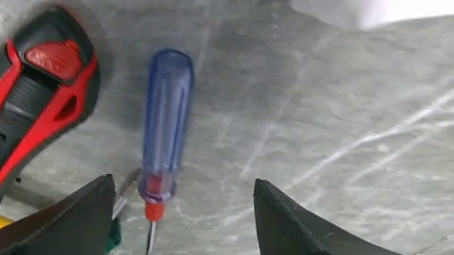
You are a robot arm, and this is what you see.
The lateral move that lines the hand up with the blue-handled screwdriver is 0.9 cm to the left.
To be level with the blue-handled screwdriver, the gripper must still advance 2.2 cm.
